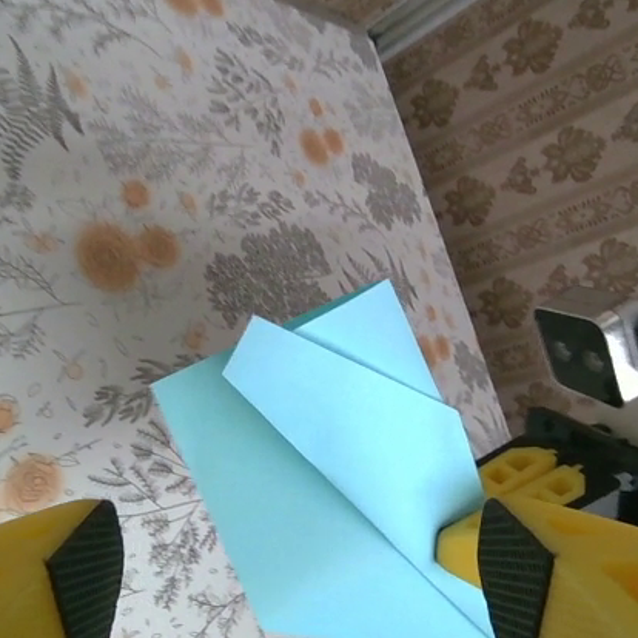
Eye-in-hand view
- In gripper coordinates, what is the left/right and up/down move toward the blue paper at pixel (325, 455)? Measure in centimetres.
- Move the gripper 1.1cm right and 6.4cm down.
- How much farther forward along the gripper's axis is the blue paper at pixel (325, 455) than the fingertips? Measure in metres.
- 0.094m ahead.
